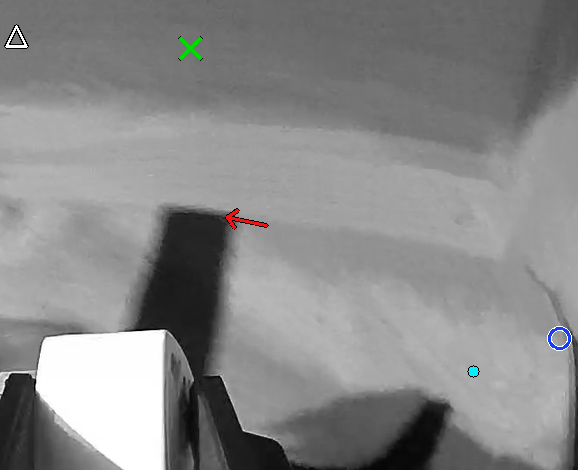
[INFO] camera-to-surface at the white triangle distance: 289 millimetres.
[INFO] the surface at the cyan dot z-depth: 236 millimetres.
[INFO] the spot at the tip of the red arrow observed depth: 297 millimetres.
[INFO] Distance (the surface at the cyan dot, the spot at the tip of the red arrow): 152 millimetres.
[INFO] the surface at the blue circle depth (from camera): 235 millimetres.
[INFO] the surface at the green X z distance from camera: 305 millimetres.
